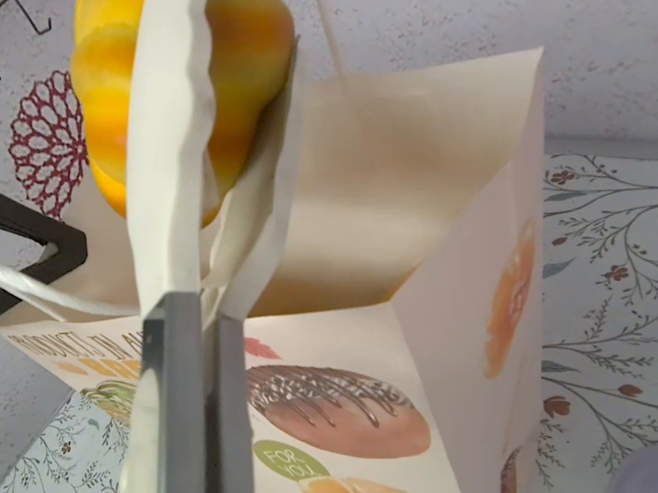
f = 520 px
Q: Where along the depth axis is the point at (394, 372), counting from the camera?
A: Maybe 6.6 in.
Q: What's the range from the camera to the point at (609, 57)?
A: 20.8 in from the camera.
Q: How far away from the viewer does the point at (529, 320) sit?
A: Depth: 9.6 in.
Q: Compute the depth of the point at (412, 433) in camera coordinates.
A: About 7.6 in.
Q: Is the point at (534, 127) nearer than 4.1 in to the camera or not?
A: No.
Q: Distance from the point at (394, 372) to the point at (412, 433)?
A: ~1.5 in
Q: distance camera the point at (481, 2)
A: I'd estimate 21.4 in.
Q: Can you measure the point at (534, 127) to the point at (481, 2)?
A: ~15.0 in
